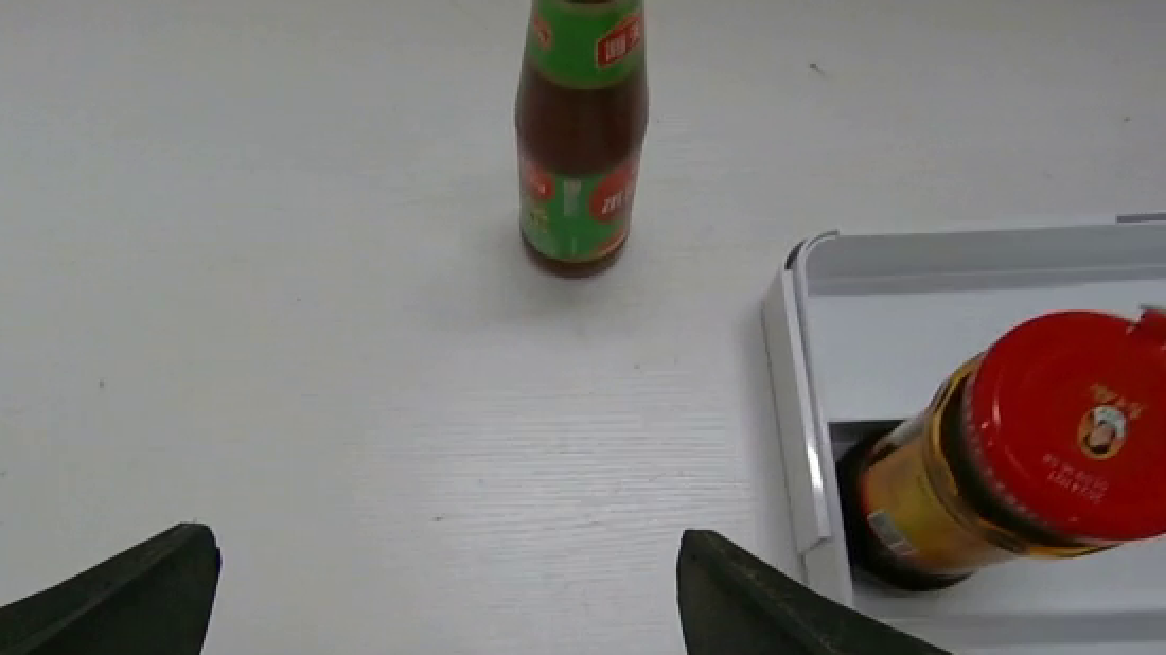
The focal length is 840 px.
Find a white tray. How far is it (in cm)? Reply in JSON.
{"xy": [872, 316], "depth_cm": 38.0}
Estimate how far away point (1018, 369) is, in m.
0.227
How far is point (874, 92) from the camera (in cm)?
42.6
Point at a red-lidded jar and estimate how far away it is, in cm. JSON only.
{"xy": [1031, 456], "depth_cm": 22.0}
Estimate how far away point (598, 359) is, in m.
0.394
